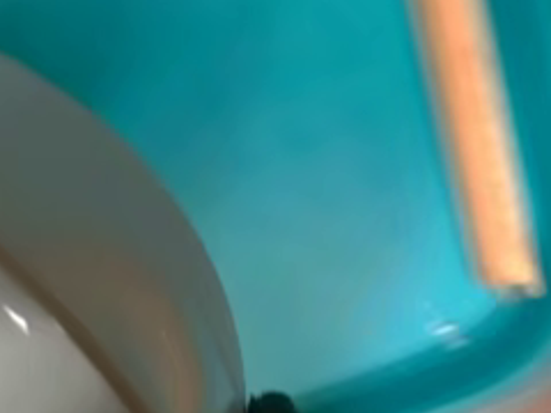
3D distance between the spot at pixel (366, 200) and the spot at pixel (453, 251) ... 31 mm
camera range to the spot at pixel (164, 150) ... 192 mm
the spot at pixel (453, 251) range from camera ... 215 mm
straight-line distance the spot at pixel (416, 21) to the spot at pixel (366, 145) ... 35 mm
the spot at pixel (513, 216) depth ... 211 mm
camera-to-spot at pixel (366, 145) distance ... 200 mm
camera range to the spot at pixel (366, 200) ... 206 mm
